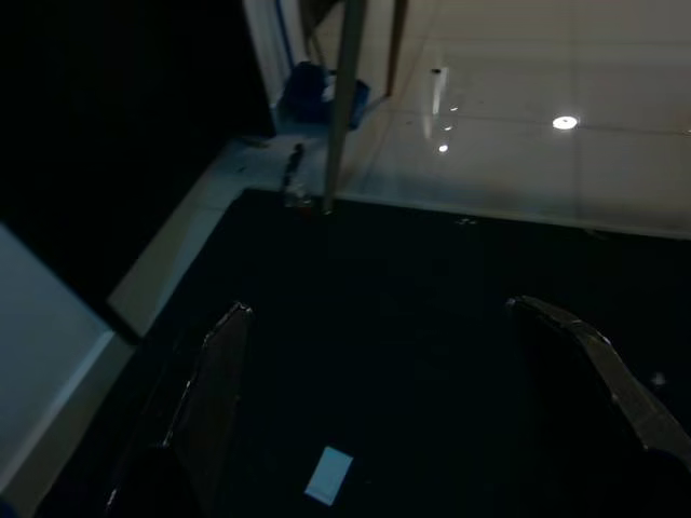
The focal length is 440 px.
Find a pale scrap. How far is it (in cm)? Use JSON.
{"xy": [329, 476], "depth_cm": 77.7}
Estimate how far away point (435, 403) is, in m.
0.837
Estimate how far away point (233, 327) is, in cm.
9.7
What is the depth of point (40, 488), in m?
0.816
